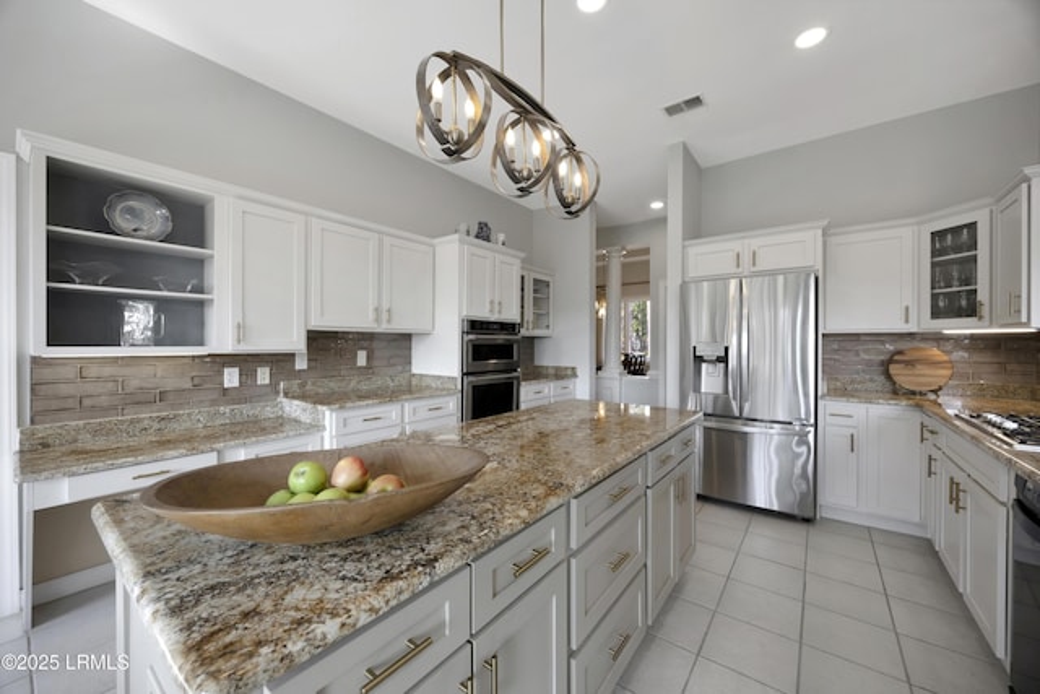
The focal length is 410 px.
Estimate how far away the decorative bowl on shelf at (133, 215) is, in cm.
213.3
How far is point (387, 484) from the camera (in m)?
0.866
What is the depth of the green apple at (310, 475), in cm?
86.7
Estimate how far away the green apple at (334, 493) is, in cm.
80.2
